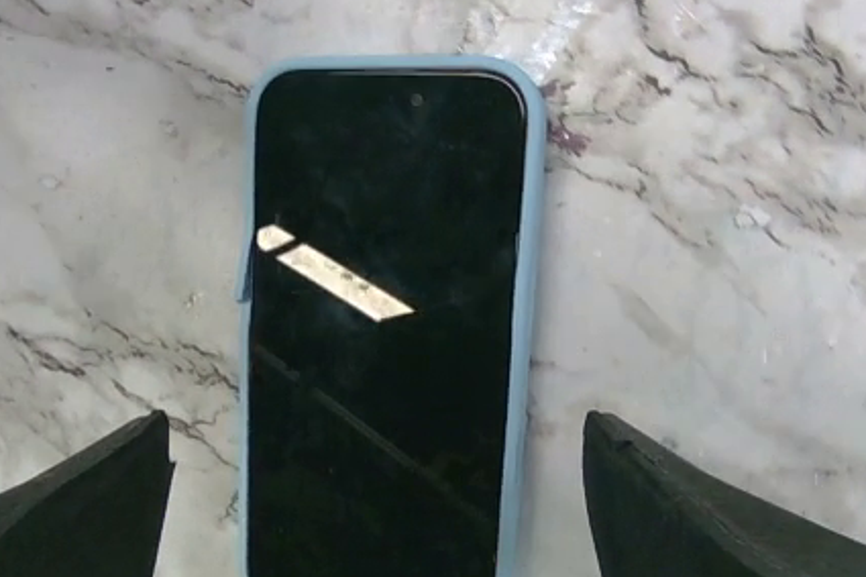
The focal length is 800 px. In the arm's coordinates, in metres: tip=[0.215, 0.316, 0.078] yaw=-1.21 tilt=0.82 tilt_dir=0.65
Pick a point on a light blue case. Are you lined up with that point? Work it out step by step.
Light blue case: at (534, 109)
Going straight down, the gripper lands at: (442, 388)
Offset right in the picture ≈ 0.023 m
Offset up in the picture ≈ 0.065 m
Picture right, in the arm's axes = (cos(yaw), sin(yaw)) = (cos(-1.21), sin(-1.21)) = (0.353, -0.936)
Picture up, in the arm's axes = (-sin(yaw), cos(yaw)) = (0.936, 0.353)
Move = offset right * picture right + offset up * picture up = 0.023 * (0.353, -0.936) + 0.065 * (0.936, 0.353) = (0.069, 0.001) m
New position = tip + move = (0.215, 0.316) + (0.069, 0.001) = (0.284, 0.317) m
Length of the move = sqrt(0.069^2 + 0.001^2) = 0.069 m
Lined up (within 0.02 m)? 0.069 >= 0.02, so no
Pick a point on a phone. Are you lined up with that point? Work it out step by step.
Phone: at (394, 204)
Going straight down, the gripper lands at: (442, 388)
Offset right in the picture ≈ -0.011 m
Offset up in the picture ≈ 0.045 m
Picture right, in the arm's axes = (cos(yaw), sin(yaw)) = (cos(-1.21), sin(-1.21)) = (0.353, -0.936)
Picture up, in the arm's axes = (-sin(yaw), cos(yaw)) = (0.936, 0.353)
Move = offset right * picture right + offset up * picture up = -0.011 * (0.353, -0.936) + 0.045 * (0.936, 0.353) = (0.038, 0.026) m
New position = tip + move = (0.215, 0.316) + (0.038, 0.026) = (0.253, 0.342) m
Length of the move = sqrt(0.038^2 + 0.026^2) = 0.046 m
Lined up (within 0.02 m)? 0.046 >= 0.02, so no
